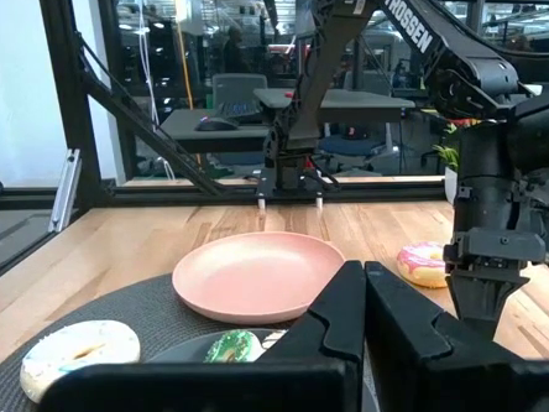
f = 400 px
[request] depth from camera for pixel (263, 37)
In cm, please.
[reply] Roughly 363.5 cm.
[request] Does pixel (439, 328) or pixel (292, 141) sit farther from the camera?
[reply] That would be pixel (292, 141).
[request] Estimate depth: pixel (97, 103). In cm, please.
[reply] 78.6 cm.
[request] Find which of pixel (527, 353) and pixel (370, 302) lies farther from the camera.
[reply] The more distant is pixel (527, 353).
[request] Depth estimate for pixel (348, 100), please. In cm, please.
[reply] 133.7 cm from the camera.
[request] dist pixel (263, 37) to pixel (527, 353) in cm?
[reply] That's roughly 369.3 cm.
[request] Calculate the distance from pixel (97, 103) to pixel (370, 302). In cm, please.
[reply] About 81.1 cm apart.
